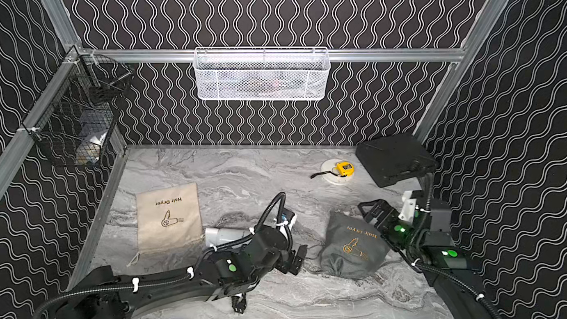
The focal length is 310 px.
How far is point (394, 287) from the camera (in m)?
0.879
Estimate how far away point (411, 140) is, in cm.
118.8
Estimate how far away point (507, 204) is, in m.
0.788
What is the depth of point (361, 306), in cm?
85.2
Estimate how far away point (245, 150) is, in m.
1.223
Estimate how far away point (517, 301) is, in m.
0.757
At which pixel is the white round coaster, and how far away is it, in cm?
(329, 165), 116.8 cm
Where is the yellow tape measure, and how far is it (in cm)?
(346, 168), 112.6 cm
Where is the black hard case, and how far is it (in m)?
(384, 159), 1.132 m
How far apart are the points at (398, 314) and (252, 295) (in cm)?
40.2
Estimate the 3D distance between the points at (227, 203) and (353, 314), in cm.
51.2
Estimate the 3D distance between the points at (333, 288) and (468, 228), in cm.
46.5
